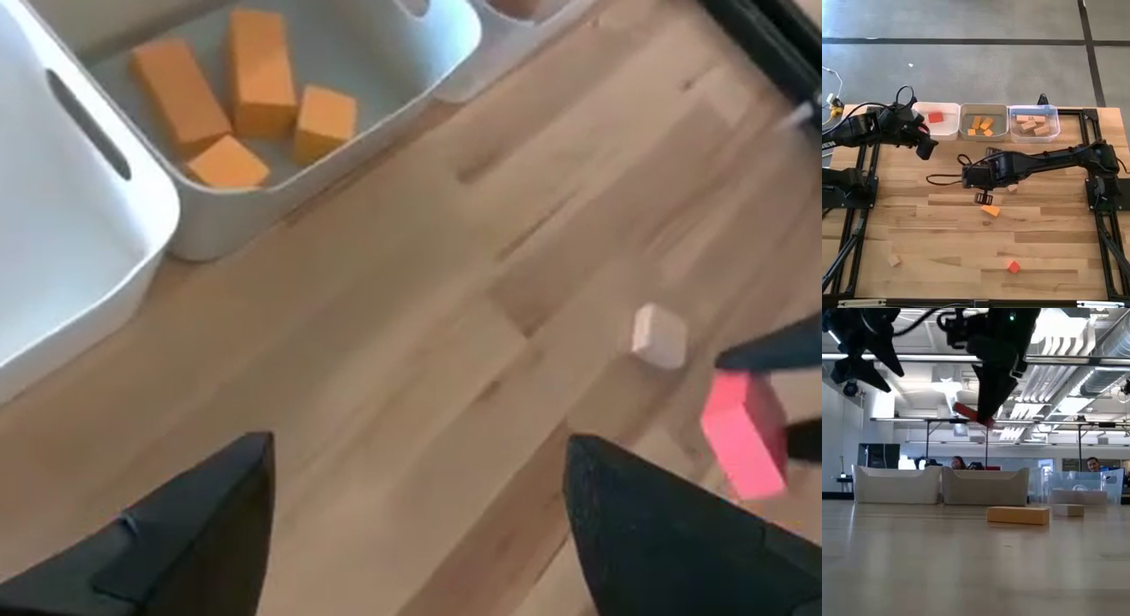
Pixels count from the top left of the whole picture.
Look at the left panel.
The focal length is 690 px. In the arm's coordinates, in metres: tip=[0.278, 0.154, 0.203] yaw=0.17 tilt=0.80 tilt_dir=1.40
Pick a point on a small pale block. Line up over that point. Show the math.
Small pale block: at (660, 333)
Where the gripper would land: (233, 575)
Error right in the picture ≈ 0.244 m
Error up in the picture ≈ 0.145 m
Picture right, in the arm's axes = (cos(yaw), sin(yaw)) = (cos(0.17), sin(0.17)) = (0.986, 0.169)
Picture up, in the arm's axes = (-sin(yaw), cos(yaw)) = (-0.169, 0.986)
Move = error right * picture right + error up * picture up = 0.244 * (0.986, 0.169) + 0.145 * (-0.169, 0.986) = (0.216, 0.184) m
Target = tip + move = (0.278, 0.154) + (0.216, 0.184) = (0.494, 0.338) m
Length of the move = sqrt(0.216^2 + 0.184^2) = 0.284 m
Lined up already (within 0.02 m)? 0.284 >= 0.02, so no
